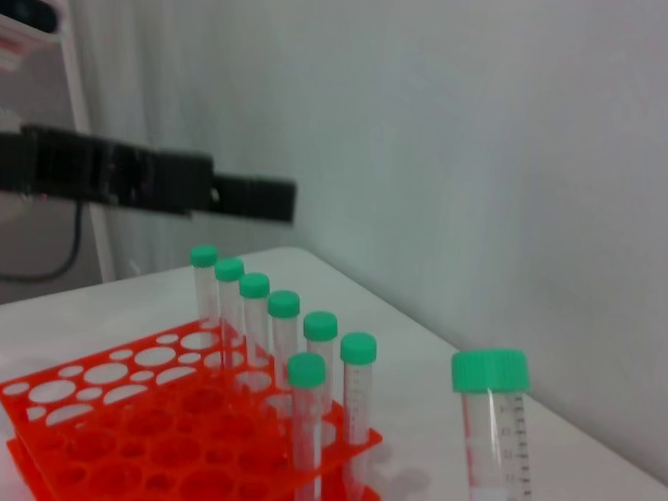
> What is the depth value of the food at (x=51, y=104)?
The camera can't see the food from here.
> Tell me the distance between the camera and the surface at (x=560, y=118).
The depth is 448 mm.
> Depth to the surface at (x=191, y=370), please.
Depth: 467 mm.
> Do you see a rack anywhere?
Yes.
